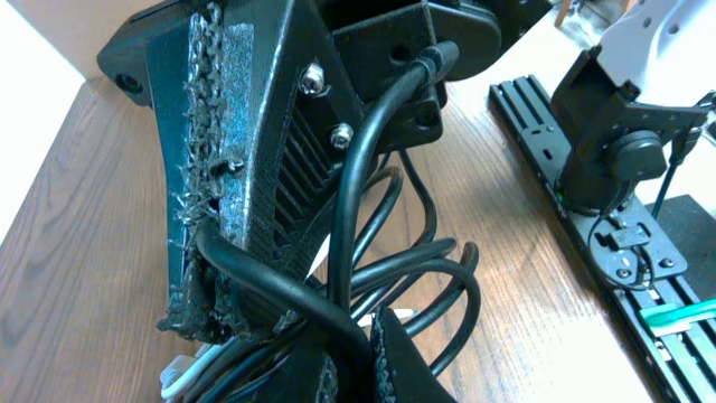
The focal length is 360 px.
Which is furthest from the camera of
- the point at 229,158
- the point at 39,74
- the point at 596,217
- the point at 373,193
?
the point at 39,74

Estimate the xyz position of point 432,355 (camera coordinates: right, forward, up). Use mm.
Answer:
(66, 334, -142)

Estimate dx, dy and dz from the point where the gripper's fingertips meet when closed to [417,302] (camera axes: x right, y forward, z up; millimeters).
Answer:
(58, 270, -68)

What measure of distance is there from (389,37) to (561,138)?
1.221 feet

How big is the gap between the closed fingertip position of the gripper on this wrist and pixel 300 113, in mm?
60

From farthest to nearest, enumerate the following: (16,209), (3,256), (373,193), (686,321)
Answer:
(16,209)
(3,256)
(373,193)
(686,321)

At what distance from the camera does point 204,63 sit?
0.295 ft

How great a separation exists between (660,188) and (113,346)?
1.899 feet

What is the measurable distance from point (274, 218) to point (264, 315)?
0.88 inches

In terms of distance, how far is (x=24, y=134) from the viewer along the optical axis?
0.61m

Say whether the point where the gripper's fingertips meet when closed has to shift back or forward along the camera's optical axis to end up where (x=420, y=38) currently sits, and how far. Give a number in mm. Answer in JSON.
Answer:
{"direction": "forward", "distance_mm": 20}

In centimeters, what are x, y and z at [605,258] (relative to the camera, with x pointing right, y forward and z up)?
(22.2, 32.6, -5.1)

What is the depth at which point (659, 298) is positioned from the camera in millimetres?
307

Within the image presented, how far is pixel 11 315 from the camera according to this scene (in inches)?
17.74

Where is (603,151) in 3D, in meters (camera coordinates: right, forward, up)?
(0.187, 0.277, 0.039)

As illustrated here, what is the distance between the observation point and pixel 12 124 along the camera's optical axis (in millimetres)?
598

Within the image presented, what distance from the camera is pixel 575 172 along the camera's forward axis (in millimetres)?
338

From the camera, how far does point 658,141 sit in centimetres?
25.1

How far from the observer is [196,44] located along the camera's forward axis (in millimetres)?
91

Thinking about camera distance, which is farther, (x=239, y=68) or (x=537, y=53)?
(x=537, y=53)

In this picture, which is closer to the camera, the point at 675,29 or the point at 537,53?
the point at 675,29

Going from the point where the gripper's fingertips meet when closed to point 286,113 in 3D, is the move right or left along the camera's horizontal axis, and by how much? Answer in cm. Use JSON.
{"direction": "left", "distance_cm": 1.7}

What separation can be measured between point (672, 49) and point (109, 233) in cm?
62.4

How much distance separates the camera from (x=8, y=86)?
60.9 cm

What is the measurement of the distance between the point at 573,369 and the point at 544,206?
0.17 m

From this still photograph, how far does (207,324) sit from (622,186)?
34.6 centimetres

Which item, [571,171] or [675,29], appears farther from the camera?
[571,171]
